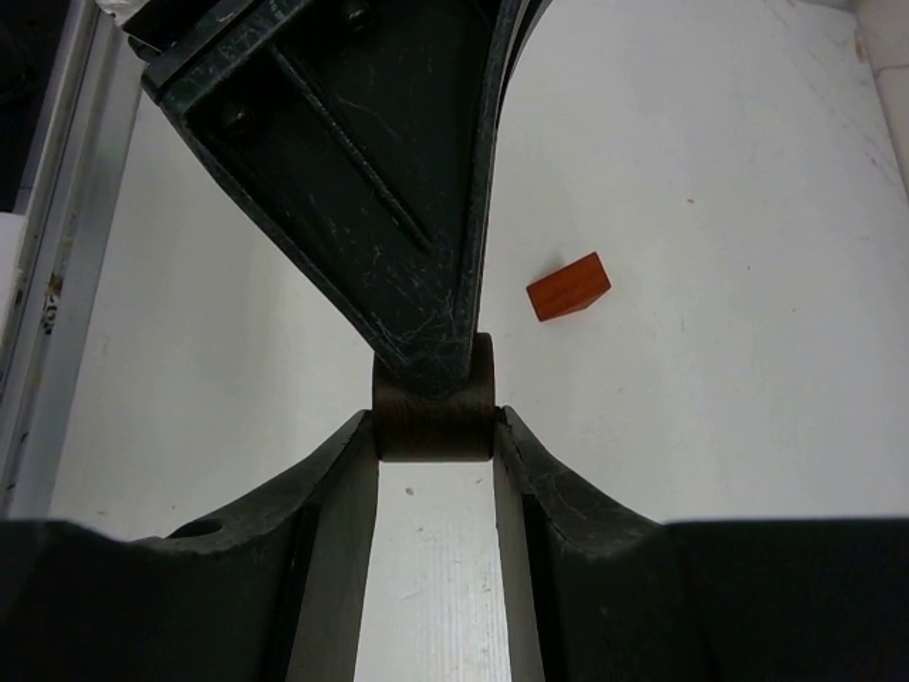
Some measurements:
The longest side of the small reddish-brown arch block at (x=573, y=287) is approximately 0.057 meters.
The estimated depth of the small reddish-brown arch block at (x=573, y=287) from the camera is 0.404 meters.
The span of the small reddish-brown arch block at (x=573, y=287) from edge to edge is 0.032 meters.
